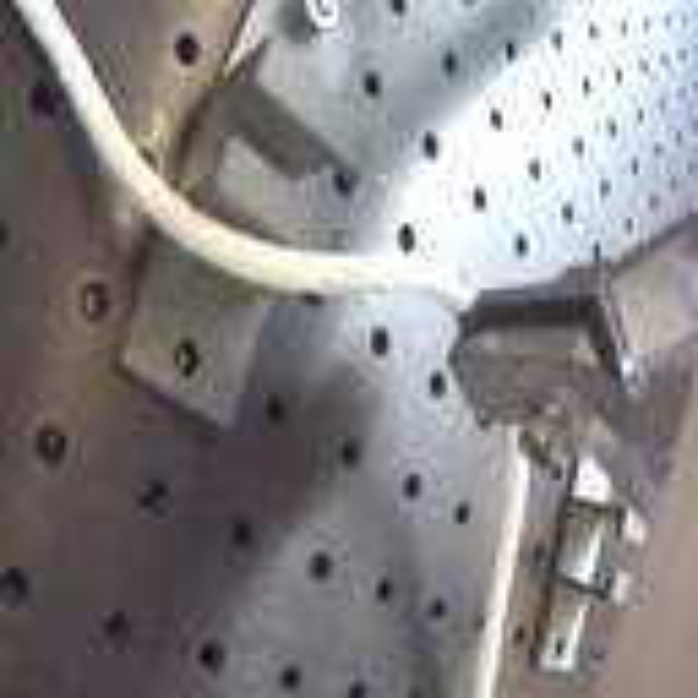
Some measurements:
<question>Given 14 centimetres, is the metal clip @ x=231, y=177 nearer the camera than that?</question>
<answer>Yes</answer>
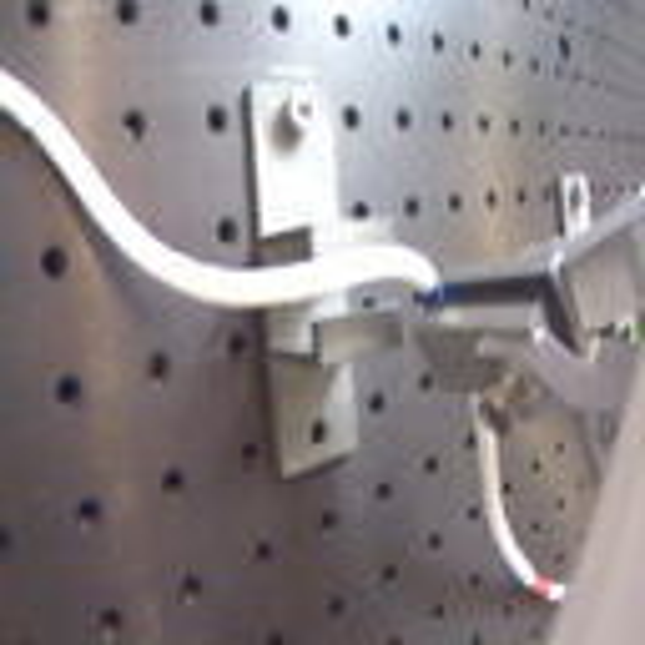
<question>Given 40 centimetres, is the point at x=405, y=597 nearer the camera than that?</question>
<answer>Yes</answer>
